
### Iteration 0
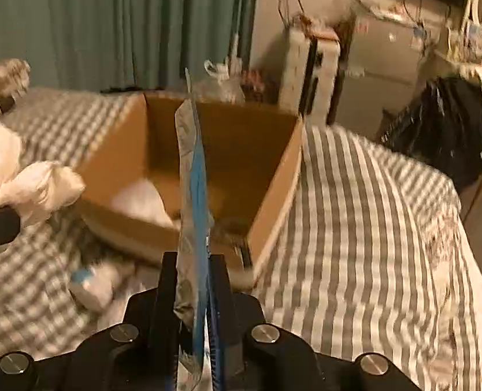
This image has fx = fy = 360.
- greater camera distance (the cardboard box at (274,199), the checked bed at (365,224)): the checked bed

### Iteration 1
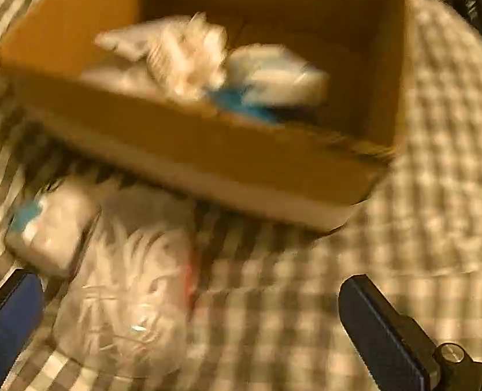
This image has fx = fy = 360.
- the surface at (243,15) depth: 0.294 m
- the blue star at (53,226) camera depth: 0.171 m
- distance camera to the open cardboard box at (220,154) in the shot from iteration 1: 0.156 m
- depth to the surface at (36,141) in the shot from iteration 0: 0.466 m
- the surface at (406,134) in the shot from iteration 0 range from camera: 1.179 m
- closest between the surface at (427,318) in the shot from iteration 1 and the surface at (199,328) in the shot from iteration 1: the surface at (427,318) in the shot from iteration 1
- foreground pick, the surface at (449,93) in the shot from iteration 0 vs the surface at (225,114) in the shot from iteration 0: the surface at (225,114) in the shot from iteration 0
